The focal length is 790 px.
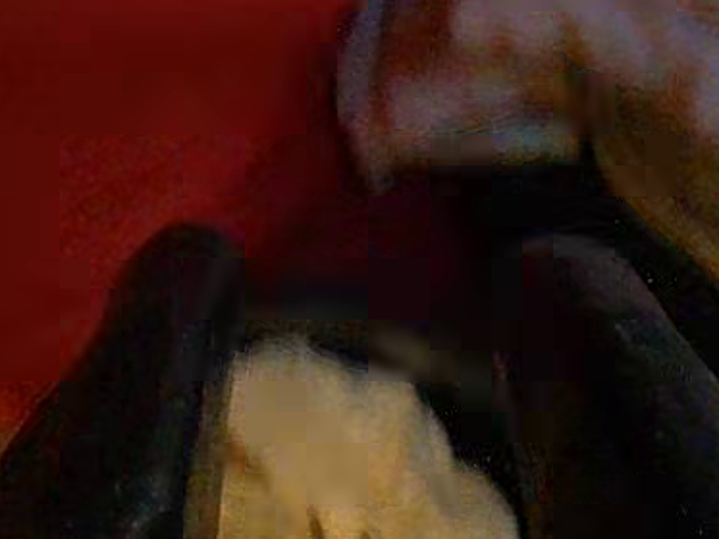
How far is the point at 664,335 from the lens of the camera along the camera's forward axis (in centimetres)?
7.6

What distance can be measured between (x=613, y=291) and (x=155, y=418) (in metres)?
0.05

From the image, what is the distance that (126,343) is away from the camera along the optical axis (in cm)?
7.1

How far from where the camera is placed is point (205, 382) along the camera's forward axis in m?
0.07

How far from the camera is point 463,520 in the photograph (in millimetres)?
373

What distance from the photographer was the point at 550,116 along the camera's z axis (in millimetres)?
362

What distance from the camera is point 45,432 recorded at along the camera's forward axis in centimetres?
6.3

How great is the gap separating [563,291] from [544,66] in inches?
9.34

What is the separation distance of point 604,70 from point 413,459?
0.667 feet

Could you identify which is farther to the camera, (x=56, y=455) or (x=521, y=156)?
(x=521, y=156)

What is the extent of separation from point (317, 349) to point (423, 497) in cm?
8.9

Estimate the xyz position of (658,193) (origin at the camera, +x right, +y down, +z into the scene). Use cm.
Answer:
(13.6, -3.5, 36.1)

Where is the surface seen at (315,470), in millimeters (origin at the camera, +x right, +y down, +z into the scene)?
(-23, 104, 407)

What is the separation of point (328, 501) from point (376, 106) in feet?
0.66

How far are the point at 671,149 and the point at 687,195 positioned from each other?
3.2cm

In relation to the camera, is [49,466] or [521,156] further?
[521,156]

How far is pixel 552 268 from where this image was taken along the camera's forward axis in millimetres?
92

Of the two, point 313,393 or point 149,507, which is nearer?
point 149,507

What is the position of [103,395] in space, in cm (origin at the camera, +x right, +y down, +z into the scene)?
(-2.2, 1.1, 6.5)

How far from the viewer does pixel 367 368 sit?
401 mm

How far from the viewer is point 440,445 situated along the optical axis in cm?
39.1
